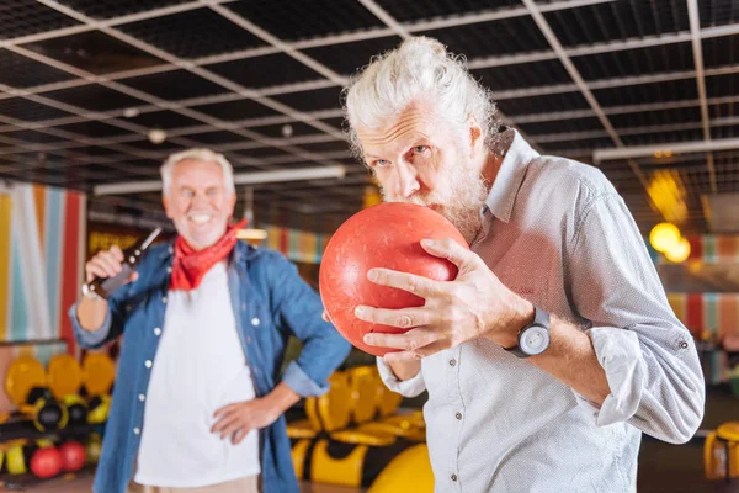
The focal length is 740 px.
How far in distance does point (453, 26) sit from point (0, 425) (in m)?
6.65

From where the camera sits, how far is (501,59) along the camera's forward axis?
5.56 meters

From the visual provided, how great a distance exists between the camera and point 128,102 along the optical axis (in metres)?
6.67

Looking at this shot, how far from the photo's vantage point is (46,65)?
5.62m

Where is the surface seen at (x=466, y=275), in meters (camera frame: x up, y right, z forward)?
(-0.04, 0.15, 1.14)

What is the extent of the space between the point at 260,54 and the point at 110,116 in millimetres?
2444

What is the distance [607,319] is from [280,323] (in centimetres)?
195

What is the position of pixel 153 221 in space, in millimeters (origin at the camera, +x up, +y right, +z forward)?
(463, -3965, 13492)

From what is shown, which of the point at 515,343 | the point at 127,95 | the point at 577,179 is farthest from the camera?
the point at 127,95

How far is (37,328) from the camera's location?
10.8 meters

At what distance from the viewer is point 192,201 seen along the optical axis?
309 centimetres

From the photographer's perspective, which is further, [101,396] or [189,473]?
[101,396]

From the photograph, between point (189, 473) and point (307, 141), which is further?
point (307, 141)

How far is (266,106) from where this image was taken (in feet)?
22.5

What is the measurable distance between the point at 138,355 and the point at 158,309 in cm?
20

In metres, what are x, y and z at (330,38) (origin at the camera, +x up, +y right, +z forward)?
(1.44, -0.27, 5.11)

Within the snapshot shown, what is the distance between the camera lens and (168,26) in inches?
190

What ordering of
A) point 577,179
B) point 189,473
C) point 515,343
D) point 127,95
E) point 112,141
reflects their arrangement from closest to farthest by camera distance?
point 515,343, point 577,179, point 189,473, point 127,95, point 112,141

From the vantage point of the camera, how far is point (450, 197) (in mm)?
1666

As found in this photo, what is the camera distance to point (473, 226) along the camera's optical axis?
1744 mm

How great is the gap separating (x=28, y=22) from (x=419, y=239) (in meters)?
4.40

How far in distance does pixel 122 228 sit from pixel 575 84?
29.7 feet

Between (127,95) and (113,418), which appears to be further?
(127,95)
